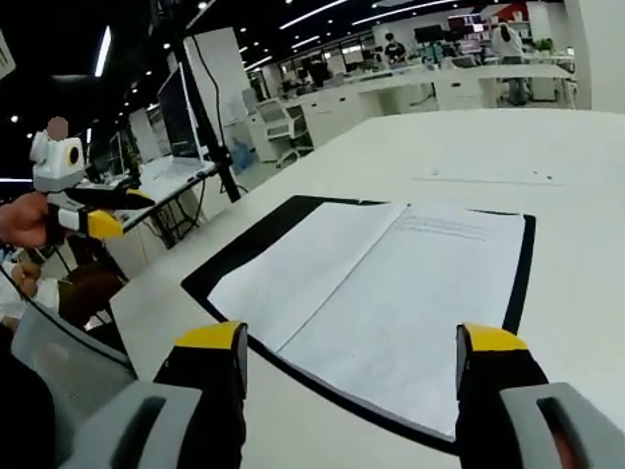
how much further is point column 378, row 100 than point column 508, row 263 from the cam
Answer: 247.4 centimeters more distance.
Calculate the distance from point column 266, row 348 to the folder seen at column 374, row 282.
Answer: About 14.3 centimeters apart.
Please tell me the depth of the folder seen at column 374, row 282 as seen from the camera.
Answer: Depth: 31.4 centimeters.
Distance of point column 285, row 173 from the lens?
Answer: Roughly 82.8 centimeters from the viewpoint.
